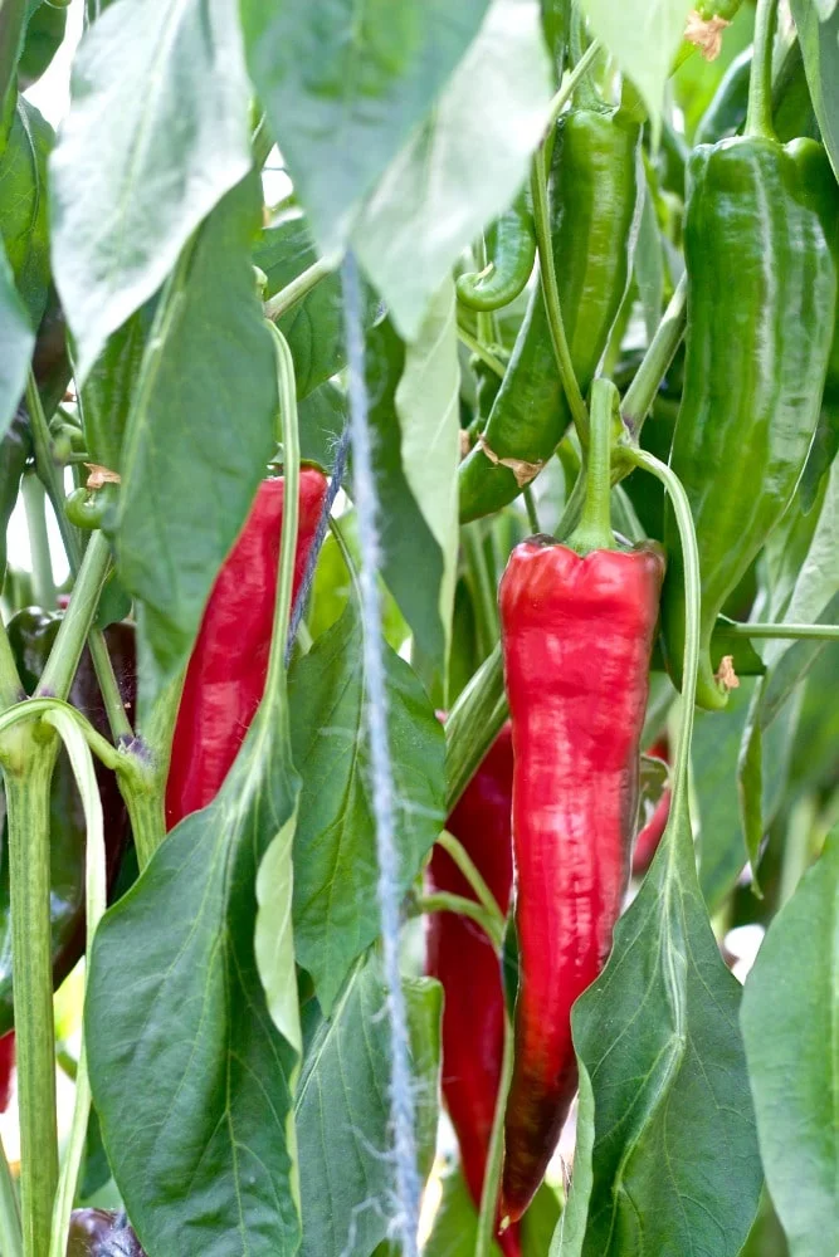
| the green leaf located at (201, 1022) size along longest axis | 132 millimeters |
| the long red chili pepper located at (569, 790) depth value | 558 millimeters |
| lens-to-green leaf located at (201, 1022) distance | 479 millimeters |
